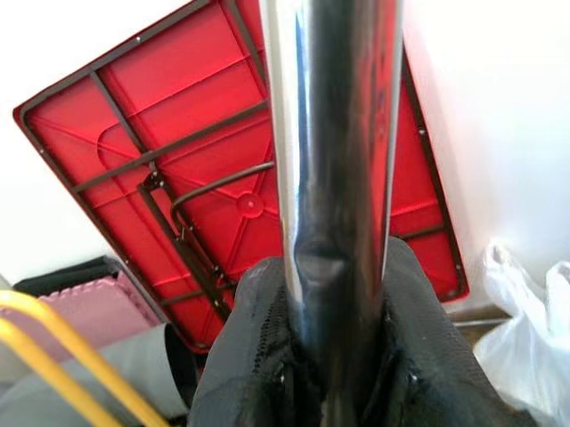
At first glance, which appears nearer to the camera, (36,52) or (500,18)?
(500,18)

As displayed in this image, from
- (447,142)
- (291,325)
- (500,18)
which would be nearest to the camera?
(291,325)

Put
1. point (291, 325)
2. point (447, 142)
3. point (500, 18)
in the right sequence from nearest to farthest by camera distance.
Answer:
point (291, 325), point (500, 18), point (447, 142)

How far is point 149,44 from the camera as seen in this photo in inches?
30.35

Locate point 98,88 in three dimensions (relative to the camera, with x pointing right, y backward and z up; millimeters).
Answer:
(-429, -829, 279)

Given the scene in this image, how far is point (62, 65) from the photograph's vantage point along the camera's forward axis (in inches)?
33.41

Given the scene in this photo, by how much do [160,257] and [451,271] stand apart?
799mm

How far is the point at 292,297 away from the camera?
68mm

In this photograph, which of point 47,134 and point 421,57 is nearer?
point 421,57

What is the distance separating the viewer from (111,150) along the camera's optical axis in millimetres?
906

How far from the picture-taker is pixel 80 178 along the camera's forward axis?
3.156 feet

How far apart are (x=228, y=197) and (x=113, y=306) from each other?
59.6cm

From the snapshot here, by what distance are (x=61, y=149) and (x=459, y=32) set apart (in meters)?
0.966

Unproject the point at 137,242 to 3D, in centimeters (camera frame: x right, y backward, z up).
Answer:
(-42.5, -104.3, -9.3)

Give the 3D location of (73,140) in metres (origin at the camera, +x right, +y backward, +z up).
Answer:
(-0.533, -0.909, 0.176)

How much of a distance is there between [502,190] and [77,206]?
118.5 centimetres

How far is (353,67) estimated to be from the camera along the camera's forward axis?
0.238 feet

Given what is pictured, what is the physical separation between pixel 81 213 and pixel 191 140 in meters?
0.508

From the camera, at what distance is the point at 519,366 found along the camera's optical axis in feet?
2.656

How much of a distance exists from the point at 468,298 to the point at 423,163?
476 mm

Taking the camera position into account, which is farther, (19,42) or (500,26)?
(19,42)

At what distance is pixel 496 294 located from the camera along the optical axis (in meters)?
0.882

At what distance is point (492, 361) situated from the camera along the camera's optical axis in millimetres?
856
